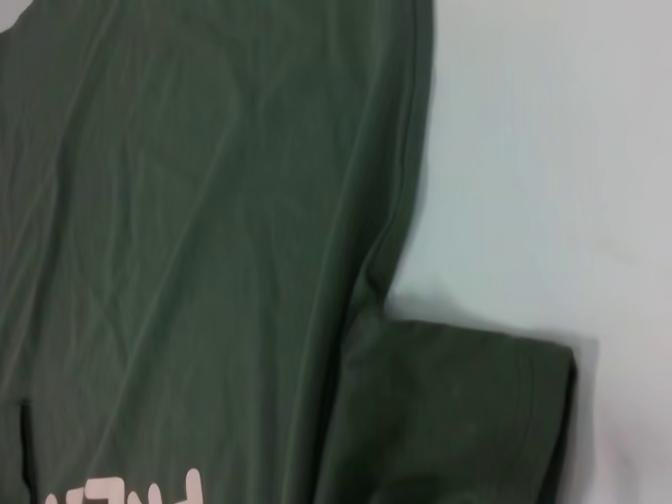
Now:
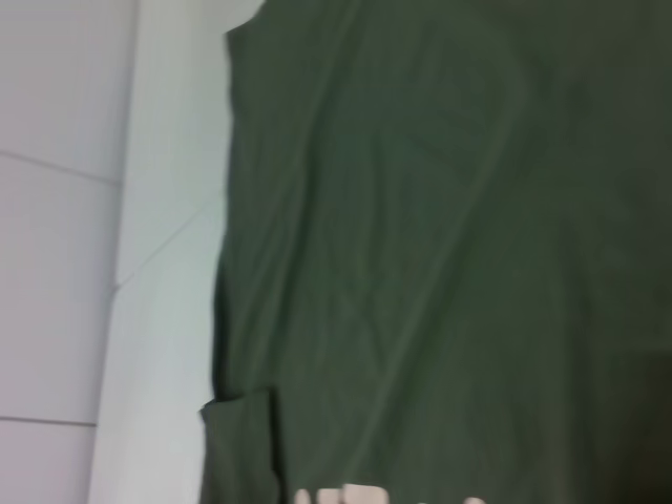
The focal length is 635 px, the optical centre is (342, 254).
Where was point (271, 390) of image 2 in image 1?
[23, 403]
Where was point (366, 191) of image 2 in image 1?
[112, 200]
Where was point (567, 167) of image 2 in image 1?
[263, 175]
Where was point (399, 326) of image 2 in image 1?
[137, 324]
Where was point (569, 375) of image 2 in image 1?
[262, 349]
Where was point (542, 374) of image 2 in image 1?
[243, 351]
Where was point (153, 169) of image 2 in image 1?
out of view
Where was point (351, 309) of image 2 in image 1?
[97, 313]
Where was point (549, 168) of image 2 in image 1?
[251, 176]
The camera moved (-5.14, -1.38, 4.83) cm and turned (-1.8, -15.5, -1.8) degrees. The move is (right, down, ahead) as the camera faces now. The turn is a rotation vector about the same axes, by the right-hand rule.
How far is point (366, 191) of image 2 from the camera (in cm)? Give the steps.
In image 1: (112, 200)
Lens distortion: small
Without the rotation = (112, 200) rotated by (1.8, 15.5, 1.8) degrees = (295, 179)
Disparity in x = 295 - 366 = -71 px
Pixels from centre = 295 - 342 = -47 px
Depth = (focal length · move right - pixels from centre · move ahead) / disparity = (635 · (-5.14) - (-47) · 4.83) / (-71) = (-3263.9 - (-227.01)) / (-71) = -3036.89 / (-71) = 42.8 cm
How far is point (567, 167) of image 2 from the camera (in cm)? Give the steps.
In image 1: (263, 175)
Lens distortion: small
Without the rotation = (263, 175) rotated by (1.8, 15.5, 1.8) degrees = (439, 154)
Disparity in x = 439 - 567 = -128 px
Pixels from centre = 439 - 342 = 97 px
Depth = (focal length · move right - pixels from centre · move ahead) / disparity = (635 · (-5.14) - 97 · 4.83) / (-128) = (-3263.9 - 468.51) / (-128) = -3732.41 / (-128) = 29.2 cm
